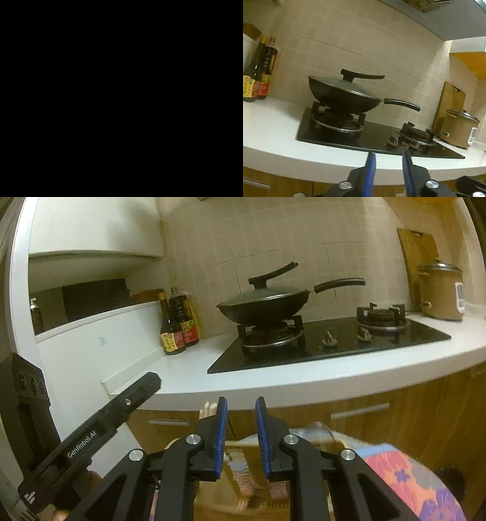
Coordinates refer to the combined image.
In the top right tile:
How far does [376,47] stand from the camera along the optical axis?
0.918 metres

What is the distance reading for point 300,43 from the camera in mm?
776

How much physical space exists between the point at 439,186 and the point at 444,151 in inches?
26.44

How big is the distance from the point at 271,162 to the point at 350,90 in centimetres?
31.9

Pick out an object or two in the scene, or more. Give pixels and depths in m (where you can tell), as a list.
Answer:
- lidded wok [342,95]: 0.497 m
- rice cooker [460,127]: 0.846 m
- white counter [252,132]
- black gas hob [370,137]

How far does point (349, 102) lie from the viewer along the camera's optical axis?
52.5cm

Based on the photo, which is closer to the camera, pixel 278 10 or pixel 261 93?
pixel 261 93

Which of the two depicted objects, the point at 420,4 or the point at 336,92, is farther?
the point at 420,4

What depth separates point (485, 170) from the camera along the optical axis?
0.540 m

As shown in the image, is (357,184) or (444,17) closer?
(357,184)

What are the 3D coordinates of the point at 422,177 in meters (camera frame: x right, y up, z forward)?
(0.033, -0.047, 0.078)

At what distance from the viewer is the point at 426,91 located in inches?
42.26

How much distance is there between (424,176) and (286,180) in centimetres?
31.3

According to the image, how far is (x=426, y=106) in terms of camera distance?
3.589 ft

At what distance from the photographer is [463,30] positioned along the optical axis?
0.808m

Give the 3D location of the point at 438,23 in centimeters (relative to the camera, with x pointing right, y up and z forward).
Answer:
(48.7, 54.7, 89.1)

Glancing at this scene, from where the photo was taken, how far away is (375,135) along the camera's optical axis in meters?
0.606

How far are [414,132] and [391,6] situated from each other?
2.716 feet
